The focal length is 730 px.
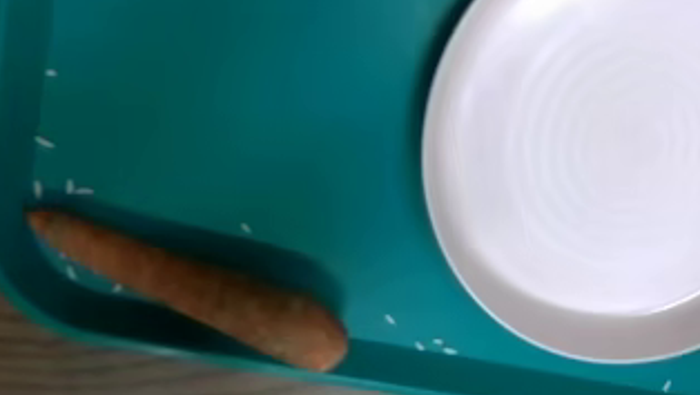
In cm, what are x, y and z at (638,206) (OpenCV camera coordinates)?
(12.4, 0.4, 29.8)

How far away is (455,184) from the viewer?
0.289m

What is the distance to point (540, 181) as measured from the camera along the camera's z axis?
0.964ft

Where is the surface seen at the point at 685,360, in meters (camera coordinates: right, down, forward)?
(0.158, 0.077, 0.320)

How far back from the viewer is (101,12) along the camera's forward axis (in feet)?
0.901

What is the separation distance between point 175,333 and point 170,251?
32 millimetres

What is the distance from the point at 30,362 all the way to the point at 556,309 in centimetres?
22.0

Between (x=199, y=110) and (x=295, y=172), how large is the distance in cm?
4.2

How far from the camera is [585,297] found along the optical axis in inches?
12.11

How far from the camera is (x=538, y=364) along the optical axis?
0.317 meters

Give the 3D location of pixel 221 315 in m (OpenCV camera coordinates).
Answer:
(-0.047, 0.045, 0.281)

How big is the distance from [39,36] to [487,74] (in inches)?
6.36

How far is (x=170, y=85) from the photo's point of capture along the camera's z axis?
0.282 m

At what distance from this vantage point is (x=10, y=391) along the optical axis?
0.315 meters

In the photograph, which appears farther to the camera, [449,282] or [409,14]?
[449,282]

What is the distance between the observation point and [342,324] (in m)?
0.289

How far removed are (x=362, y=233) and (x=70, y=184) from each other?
112mm

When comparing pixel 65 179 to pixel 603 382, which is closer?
pixel 65 179

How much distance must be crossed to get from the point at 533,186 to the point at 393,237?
0.062 meters

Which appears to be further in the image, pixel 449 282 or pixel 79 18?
pixel 449 282

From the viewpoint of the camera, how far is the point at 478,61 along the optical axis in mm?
277
